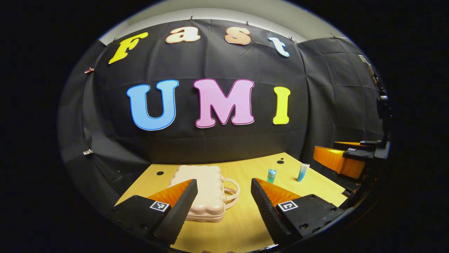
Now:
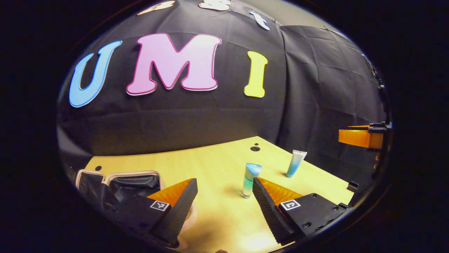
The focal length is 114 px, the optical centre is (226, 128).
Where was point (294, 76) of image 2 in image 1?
[313, 99]
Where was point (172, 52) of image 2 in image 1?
[222, 98]
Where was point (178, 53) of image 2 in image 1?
[226, 98]
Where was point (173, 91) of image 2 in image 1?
[226, 125]
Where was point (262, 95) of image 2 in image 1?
[287, 122]
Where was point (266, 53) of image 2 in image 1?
[289, 84]
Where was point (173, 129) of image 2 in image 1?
[224, 148]
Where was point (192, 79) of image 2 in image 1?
[238, 117]
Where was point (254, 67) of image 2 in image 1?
[279, 101]
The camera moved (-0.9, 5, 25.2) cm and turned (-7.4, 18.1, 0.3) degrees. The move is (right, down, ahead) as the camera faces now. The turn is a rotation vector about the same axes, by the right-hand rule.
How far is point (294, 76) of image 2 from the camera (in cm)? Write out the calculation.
Match in image 1: (313, 99)
Lens distortion: too large to triangulate
Depth by eye ≈ 68.0 cm
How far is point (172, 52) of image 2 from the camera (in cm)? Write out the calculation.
Match in image 1: (222, 98)
Lens distortion: too large to triangulate
Depth by eye ≈ 28.4 cm
